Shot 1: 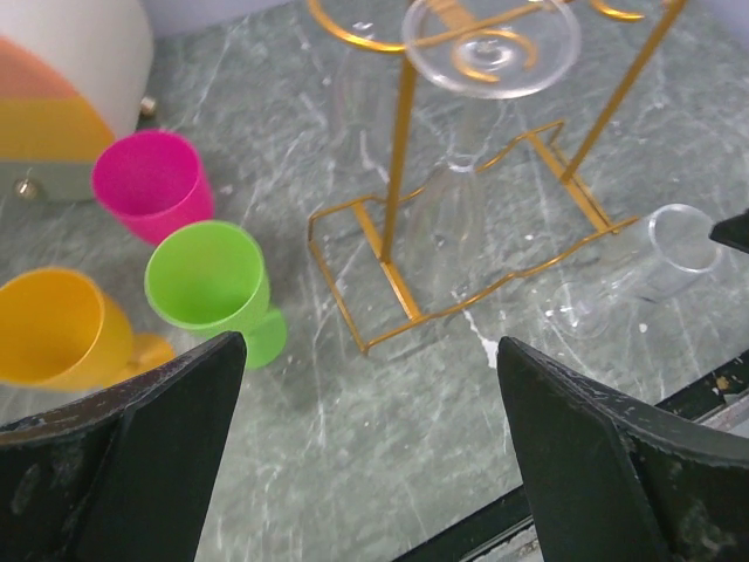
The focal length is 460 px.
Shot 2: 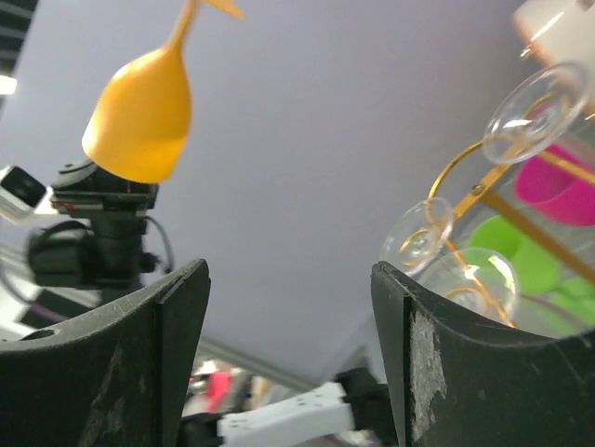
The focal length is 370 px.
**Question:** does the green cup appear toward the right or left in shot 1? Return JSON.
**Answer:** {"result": "left"}

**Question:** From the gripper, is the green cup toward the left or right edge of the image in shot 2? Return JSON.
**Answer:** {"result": "right"}

